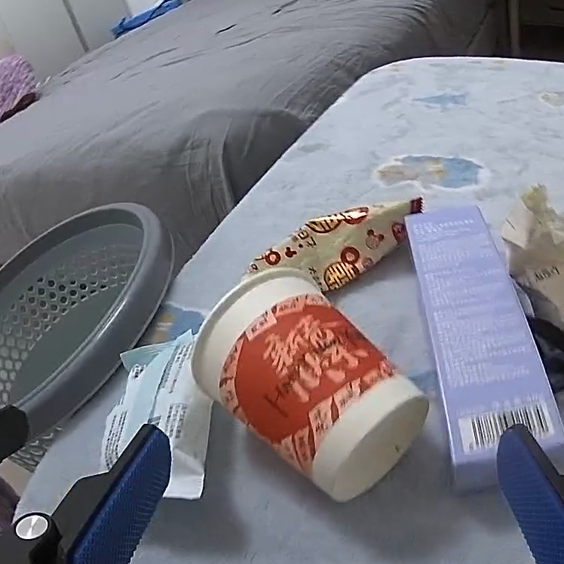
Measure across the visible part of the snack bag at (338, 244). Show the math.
Real size ≈ 4.2 cm
Edge pixels: (320, 217), (360, 275)
Size in the image = √((360 - 320)² + (275 - 217)²) = 70 px
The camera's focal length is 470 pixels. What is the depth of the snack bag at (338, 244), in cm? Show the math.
Distance = focal length · real size / size in the image = 470 · 4.2 / 70 = 28.2 cm
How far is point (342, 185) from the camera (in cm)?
35.1
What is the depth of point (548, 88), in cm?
40.9
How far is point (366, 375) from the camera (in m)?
0.162
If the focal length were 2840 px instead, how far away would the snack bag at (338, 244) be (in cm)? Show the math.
Distance = focal length · real size / size in the image = 2840 · 4.2 / 70 = 170.4 cm
